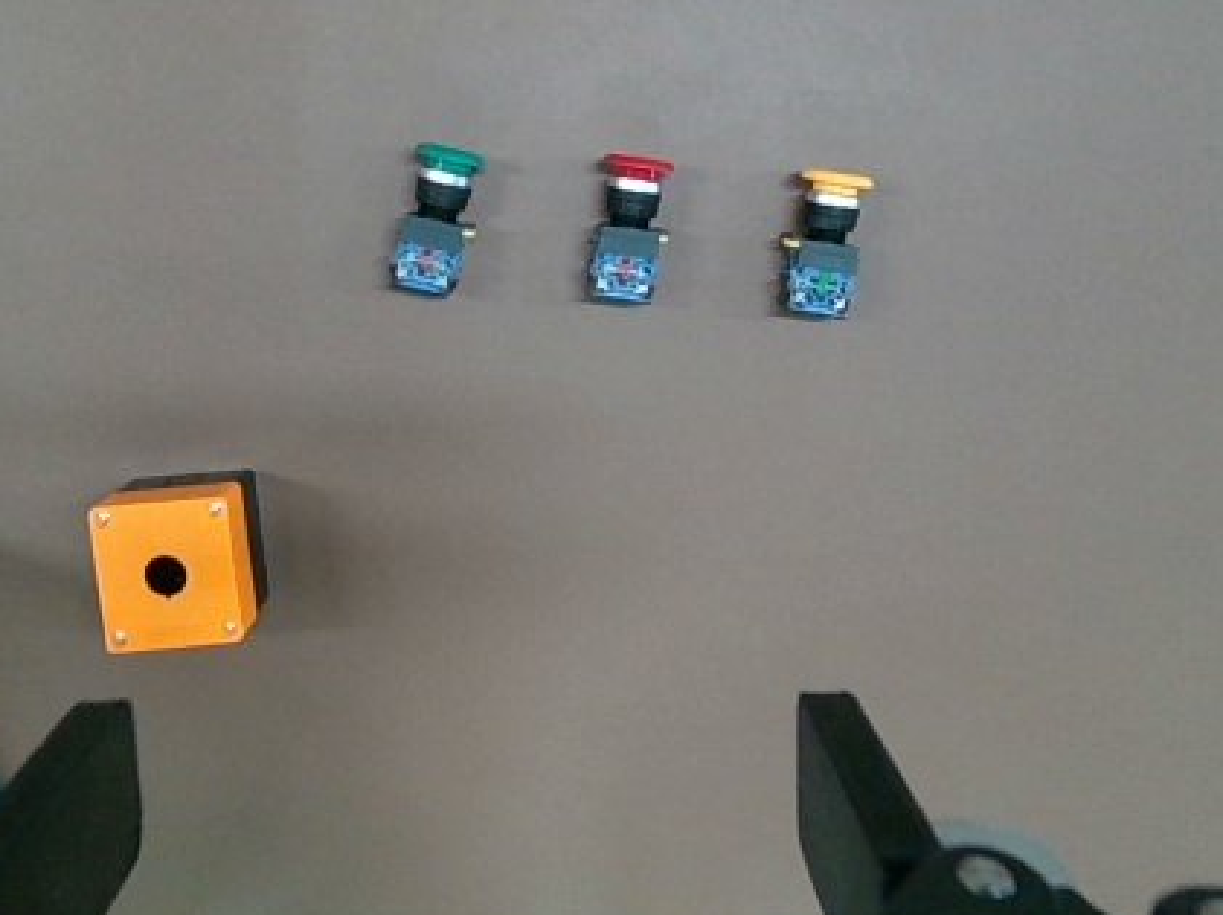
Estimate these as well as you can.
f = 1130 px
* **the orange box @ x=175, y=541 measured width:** 8.4cm
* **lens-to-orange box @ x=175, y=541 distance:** 57.8cm
